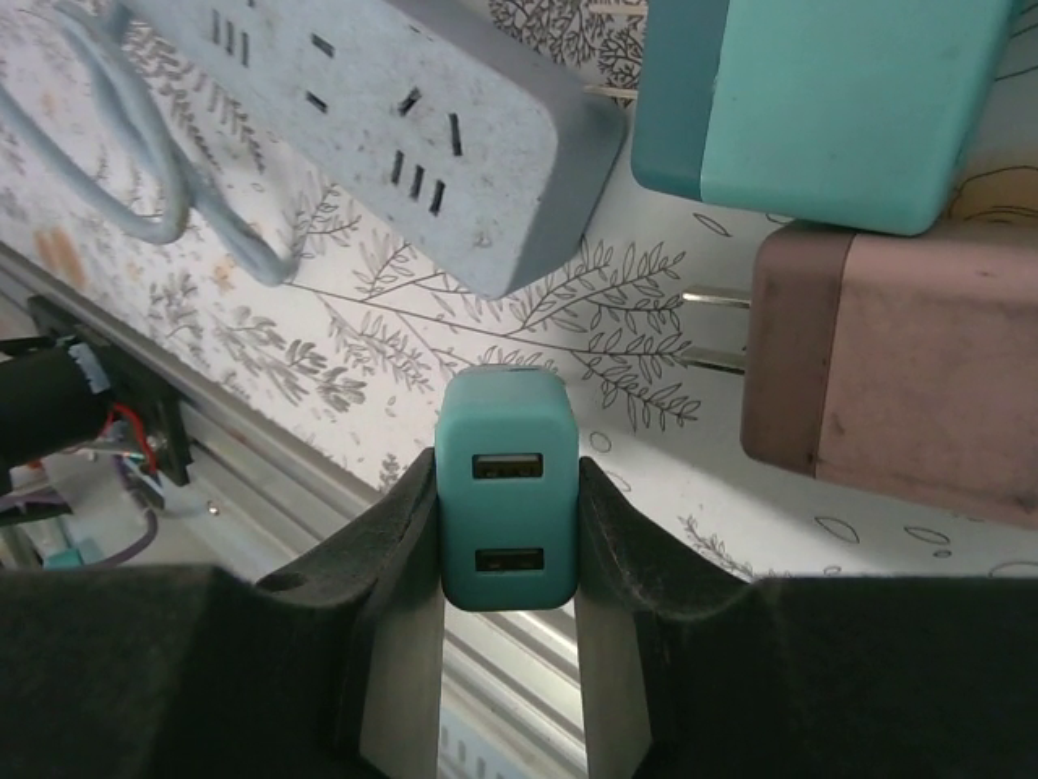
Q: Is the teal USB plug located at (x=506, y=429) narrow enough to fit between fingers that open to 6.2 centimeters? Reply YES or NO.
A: YES
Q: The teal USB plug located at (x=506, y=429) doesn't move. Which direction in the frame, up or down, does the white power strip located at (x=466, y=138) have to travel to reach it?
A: Down
